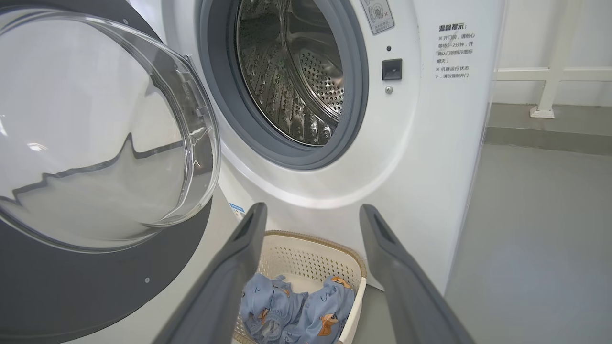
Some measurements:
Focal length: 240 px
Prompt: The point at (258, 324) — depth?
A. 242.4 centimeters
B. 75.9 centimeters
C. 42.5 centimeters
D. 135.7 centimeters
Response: C

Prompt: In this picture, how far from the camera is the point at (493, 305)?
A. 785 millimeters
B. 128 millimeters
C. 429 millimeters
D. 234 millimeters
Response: C

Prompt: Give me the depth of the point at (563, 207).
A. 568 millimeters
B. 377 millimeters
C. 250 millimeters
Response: A

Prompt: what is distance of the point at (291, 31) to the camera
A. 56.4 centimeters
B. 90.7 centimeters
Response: A

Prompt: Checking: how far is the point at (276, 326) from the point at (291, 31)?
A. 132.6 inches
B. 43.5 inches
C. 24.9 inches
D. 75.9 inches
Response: C

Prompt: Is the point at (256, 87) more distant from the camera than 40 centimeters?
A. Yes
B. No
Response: A

